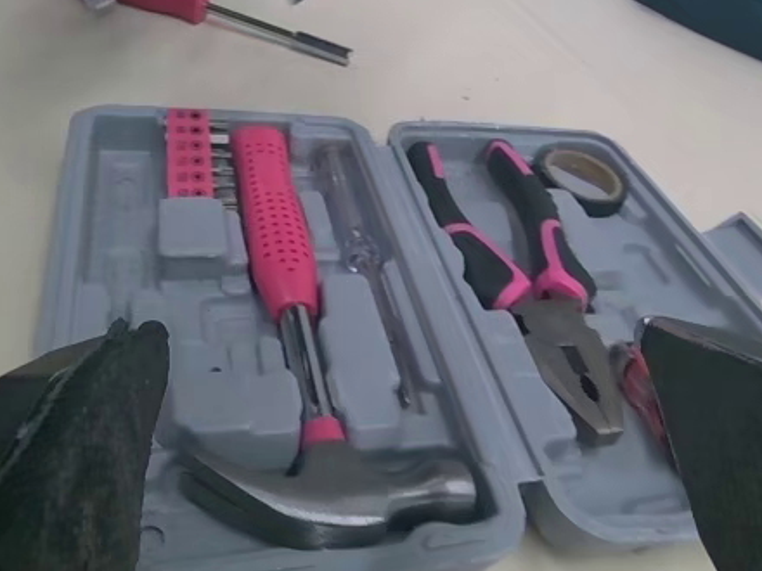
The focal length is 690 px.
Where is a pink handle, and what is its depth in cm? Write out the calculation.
Location: (281, 255)
Edge pixels: (245, 227), (303, 217)
Apparent span = √((303 − 245)² + (227 − 217)²) = 59 px
Real span ≈ 2.1 cm
Depth = focal length × real span ÷ apparent span = 690 × 2.1 ÷ 59 = 24.6 cm
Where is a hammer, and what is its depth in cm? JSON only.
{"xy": [335, 500], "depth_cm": 16.6}
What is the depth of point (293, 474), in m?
0.173
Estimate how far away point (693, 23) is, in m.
0.559
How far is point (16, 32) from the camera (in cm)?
33.9
